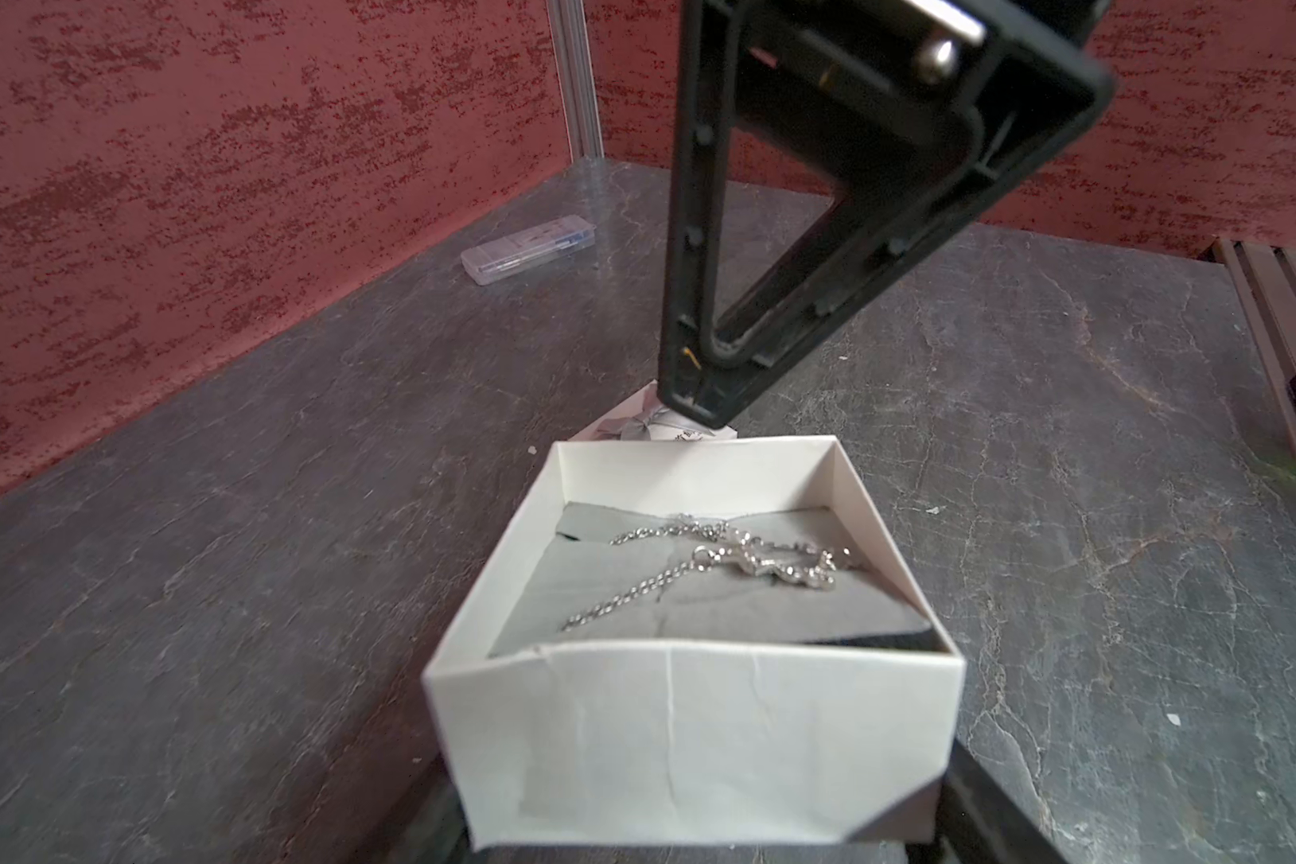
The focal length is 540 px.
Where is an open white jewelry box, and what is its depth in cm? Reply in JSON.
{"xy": [683, 744], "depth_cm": 7.2}
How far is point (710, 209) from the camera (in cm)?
9.3
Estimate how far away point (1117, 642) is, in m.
0.251
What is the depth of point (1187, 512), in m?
0.300
